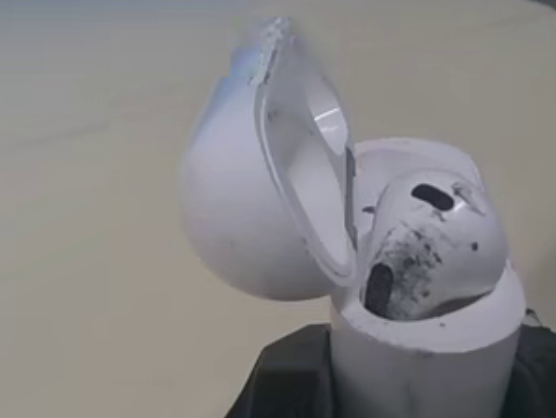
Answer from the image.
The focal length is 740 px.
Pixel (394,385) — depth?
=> 70 mm
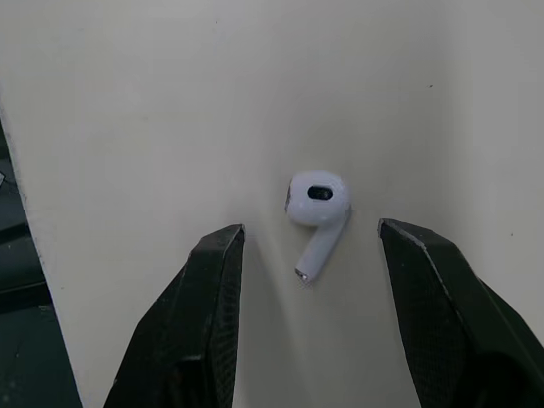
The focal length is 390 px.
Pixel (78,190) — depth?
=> 119 mm
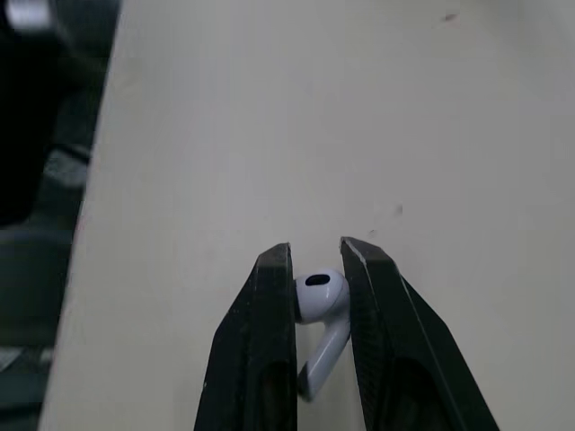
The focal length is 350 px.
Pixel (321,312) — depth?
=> 82 mm
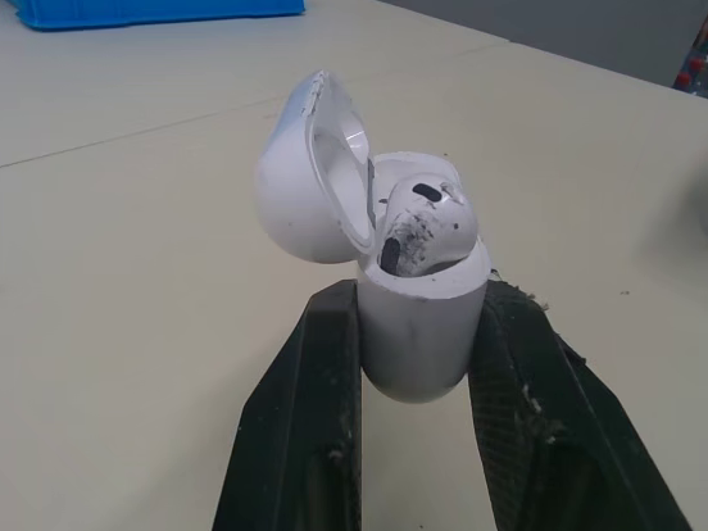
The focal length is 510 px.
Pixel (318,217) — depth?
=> 67 mm
